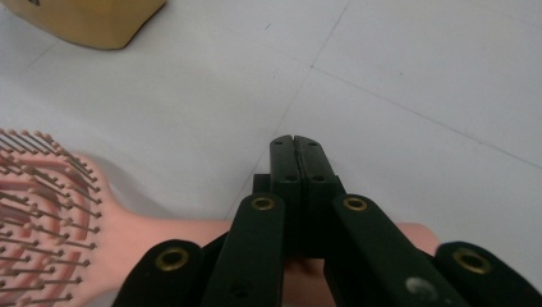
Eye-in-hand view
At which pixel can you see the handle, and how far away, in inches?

x=192, y=233, 3.4 inches

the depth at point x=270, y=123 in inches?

5.1 inches

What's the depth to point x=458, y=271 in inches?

2.1 inches

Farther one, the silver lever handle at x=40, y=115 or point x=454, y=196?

not in the image

